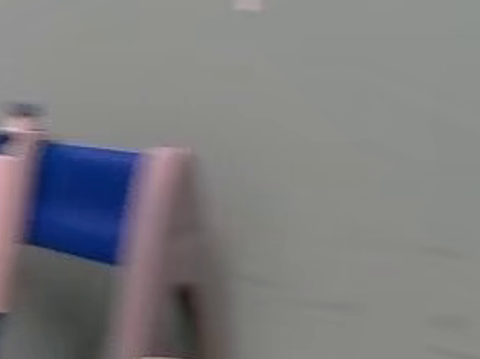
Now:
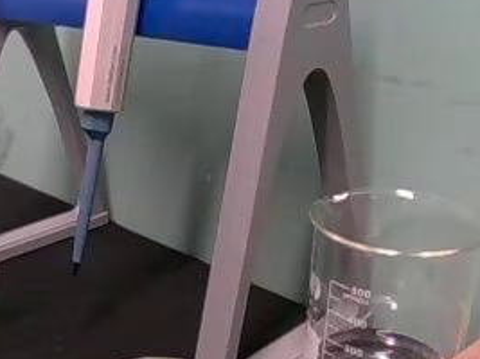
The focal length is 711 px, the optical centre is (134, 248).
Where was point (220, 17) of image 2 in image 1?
[99, 234]
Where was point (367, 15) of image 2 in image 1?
[226, 224]
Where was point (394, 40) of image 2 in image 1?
[250, 247]
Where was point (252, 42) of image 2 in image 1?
[128, 262]
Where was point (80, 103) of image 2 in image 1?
out of view
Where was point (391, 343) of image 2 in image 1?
out of view
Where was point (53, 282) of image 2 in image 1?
out of view
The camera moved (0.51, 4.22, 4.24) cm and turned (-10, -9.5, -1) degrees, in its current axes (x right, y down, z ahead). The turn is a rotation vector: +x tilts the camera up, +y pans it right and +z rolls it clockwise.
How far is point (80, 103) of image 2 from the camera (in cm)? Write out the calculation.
In image 1: out of view, so can't triangulate
Depth ≈ 41.8 cm
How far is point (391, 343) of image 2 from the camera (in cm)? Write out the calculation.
In image 1: out of view, so can't triangulate
Depth ≈ 36.9 cm
